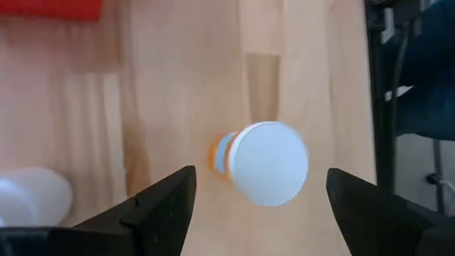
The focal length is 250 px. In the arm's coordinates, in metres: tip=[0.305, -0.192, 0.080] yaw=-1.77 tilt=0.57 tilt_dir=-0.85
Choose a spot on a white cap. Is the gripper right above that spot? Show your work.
White cap: pixel (268, 161)
Spot straight below the gripper: (248, 178)
Error right in the picture ≈ 0.011 m
Error up in the picture ≈ 0.008 m
Picture right, in the arm's axes = (cos(yaw), sin(yaw)) = (cos(-1.77), sin(-1.77)) = (-0.198, -0.980)
Picture up, in the arm's axes = (-sin(yaw), cos(yaw)) = (0.980, -0.198)
Move = error right × picture right + error up × picture up = 0.011 × (-0.198, -0.980) + 0.008 × (0.980, -0.198) = (0.006, -0.012) m
Target = tip + move = (0.305, -0.192) + (0.006, -0.012) = (0.311, -0.204) m
Length of the move = √(0.006² + (-0.012)²) = 0.013 m
Lined up (within 0.02 m)? 0.013 < 0.02, so yes
